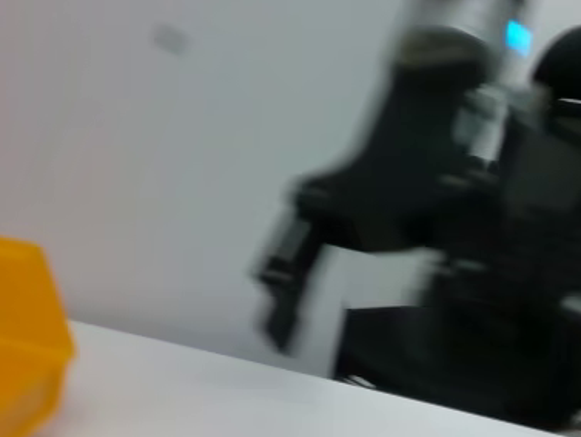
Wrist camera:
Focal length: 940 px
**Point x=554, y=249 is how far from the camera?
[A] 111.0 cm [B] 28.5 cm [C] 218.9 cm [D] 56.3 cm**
C

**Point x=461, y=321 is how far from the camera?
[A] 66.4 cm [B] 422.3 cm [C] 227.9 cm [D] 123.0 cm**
C

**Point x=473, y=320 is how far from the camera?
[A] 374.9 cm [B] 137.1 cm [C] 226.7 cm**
C

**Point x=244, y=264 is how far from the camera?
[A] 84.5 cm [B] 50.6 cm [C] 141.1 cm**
A

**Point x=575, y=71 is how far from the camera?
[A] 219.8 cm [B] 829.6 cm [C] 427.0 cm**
A

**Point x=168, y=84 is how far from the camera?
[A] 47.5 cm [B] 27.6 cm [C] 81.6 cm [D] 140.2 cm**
C

